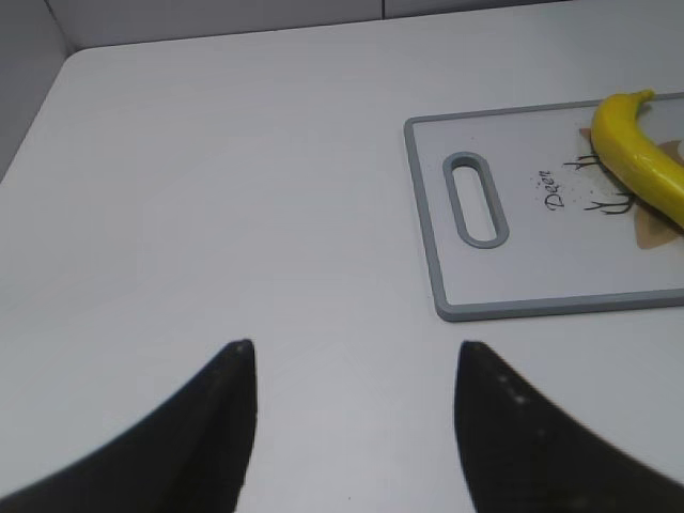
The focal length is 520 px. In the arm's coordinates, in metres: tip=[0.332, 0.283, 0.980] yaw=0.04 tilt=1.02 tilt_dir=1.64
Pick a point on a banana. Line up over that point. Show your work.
Banana: pixel (642, 166)
Going straight down, the gripper lands: below the image
Gap right in the image ~ 0.218 m
Gap up in the image ~ 0.250 m
Image right, in the arm's axes = (cos(yaw), sin(yaw)) = (cos(0.04), sin(0.04)) = (0.999, 0.040)
Image up, in the arm's axes = (-sin(yaw), cos(yaw)) = (-0.040, 0.999)
Move = gap right * image right + gap up * image up = 0.218 * (0.999, 0.040) + 0.250 * (-0.040, 0.999) = (0.208, 0.258) m
Target = tip + move = (0.332, 0.283) + (0.208, 0.258) = (0.540, 0.541) m
Distance to move = sqrt(0.208**2 + 0.258**2) = 0.331 m
Lined up before the move (within 0.02 m)? 0.331 >= 0.02, so no
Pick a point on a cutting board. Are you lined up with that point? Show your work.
Cutting board: pixel (573, 245)
Going straight down, the gripper lands: below the image
Gap right in the image ~ 0.163 m
Gap up in the image ~ 0.201 m
Image right, in the arm's axes = (cos(yaw), sin(yaw)) = (cos(0.04), sin(0.04)) = (0.999, 0.040)
Image up, in the arm's axes = (-sin(yaw), cos(yaw)) = (-0.040, 0.999)
Move = gap right * image right + gap up * image up = 0.163 * (0.999, 0.040) + 0.201 * (-0.040, 0.999) = (0.155, 0.207) m
Target = tip + move = (0.332, 0.283) + (0.155, 0.207) = (0.487, 0.490) m
Distance to move = sqrt(0.155**2 + 0.207**2) = 0.259 m
Lined up (within 0.02 m)? 0.259 >= 0.02, so no
